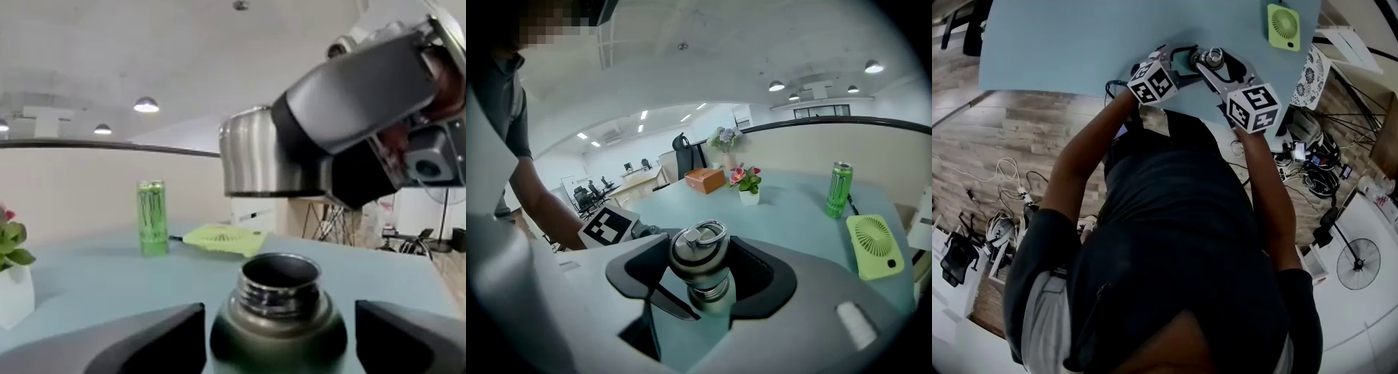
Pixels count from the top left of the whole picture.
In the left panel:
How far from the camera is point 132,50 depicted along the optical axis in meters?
3.75

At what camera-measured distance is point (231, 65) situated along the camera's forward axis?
158.76 inches

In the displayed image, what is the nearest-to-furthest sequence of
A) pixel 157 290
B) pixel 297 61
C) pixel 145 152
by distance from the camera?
pixel 157 290 < pixel 145 152 < pixel 297 61

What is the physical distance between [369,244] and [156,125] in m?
6.03

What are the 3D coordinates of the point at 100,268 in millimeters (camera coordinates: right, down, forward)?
(-253, 142, 339)

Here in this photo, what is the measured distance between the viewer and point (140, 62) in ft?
13.73

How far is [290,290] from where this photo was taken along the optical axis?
0.227ft

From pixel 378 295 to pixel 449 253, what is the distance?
3.28 m

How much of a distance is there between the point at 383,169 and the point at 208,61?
509.1 centimetres

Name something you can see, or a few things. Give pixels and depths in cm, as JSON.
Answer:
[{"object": "lid", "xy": [258, 151], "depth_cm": 8.1}, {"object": "dark green travel cup", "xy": [274, 370], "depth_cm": 5.9}]

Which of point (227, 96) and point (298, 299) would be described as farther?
point (227, 96)

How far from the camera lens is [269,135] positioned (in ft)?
0.26

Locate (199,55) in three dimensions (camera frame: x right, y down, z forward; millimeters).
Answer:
(-812, -2820, 4107)

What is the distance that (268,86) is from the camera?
3719 millimetres

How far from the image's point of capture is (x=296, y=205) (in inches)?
66.90

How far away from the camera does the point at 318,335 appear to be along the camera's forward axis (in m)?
0.06

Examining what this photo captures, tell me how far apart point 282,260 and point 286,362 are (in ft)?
0.16

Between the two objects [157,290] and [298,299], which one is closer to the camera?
[298,299]
